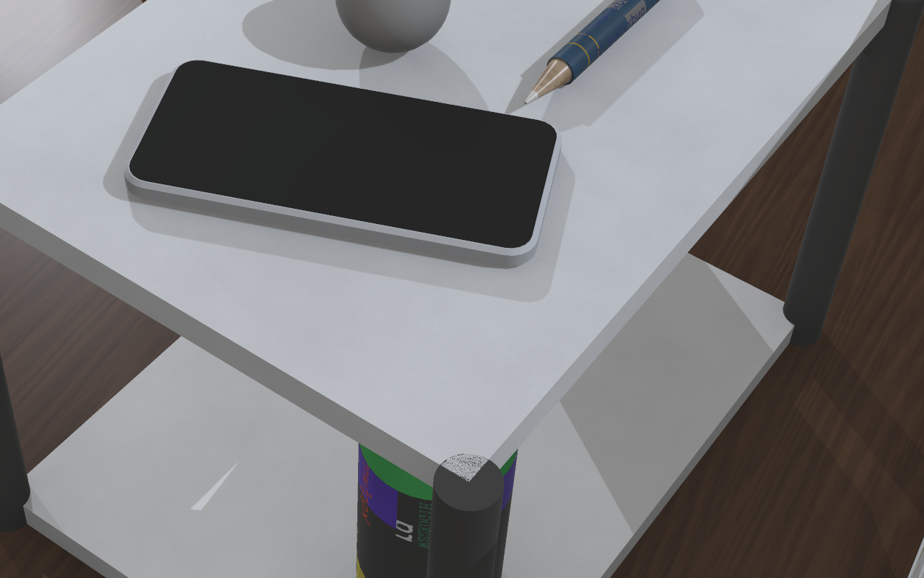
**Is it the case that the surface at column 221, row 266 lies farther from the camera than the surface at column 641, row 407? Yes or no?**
no

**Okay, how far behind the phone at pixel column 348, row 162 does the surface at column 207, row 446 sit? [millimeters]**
167 millimetres

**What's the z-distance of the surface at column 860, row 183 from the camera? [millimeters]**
749 millimetres

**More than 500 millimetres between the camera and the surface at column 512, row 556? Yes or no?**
yes

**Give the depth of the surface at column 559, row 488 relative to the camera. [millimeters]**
746 millimetres

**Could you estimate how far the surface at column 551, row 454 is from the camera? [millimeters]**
758 millimetres

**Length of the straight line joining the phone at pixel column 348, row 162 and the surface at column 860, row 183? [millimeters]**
271 millimetres

